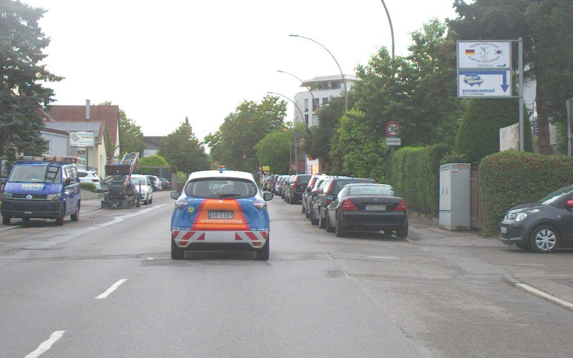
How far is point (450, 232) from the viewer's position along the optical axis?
32.6 m

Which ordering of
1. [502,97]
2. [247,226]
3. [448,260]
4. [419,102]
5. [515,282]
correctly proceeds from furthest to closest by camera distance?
[419,102]
[502,97]
[448,260]
[247,226]
[515,282]

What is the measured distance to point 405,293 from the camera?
16.7m

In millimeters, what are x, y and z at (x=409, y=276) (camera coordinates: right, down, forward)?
(1876, 1479, 19634)

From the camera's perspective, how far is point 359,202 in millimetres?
30155

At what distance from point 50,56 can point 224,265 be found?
1304 inches

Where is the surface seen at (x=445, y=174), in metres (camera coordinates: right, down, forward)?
(4.73, -0.13, 38.22)

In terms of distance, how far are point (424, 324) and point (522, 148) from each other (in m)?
19.1

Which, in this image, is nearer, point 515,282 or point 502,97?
point 515,282

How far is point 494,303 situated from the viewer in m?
15.7

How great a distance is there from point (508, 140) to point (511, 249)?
7.32 m

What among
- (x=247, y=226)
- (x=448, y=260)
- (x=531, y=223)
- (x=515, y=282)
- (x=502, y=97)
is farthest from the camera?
(x=502, y=97)

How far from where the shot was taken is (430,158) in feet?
137

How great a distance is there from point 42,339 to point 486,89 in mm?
19832

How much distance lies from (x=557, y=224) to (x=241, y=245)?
7.86 m

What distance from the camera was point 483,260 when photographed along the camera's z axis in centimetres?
2384

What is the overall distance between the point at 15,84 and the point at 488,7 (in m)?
21.3

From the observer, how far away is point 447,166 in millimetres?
38143

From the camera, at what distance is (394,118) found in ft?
167

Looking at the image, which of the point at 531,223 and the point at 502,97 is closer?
the point at 531,223

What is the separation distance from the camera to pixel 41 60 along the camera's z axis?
50.6 m

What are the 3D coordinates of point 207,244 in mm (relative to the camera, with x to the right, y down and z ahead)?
(-1301, 1080, 21218)

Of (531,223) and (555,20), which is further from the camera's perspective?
(555,20)
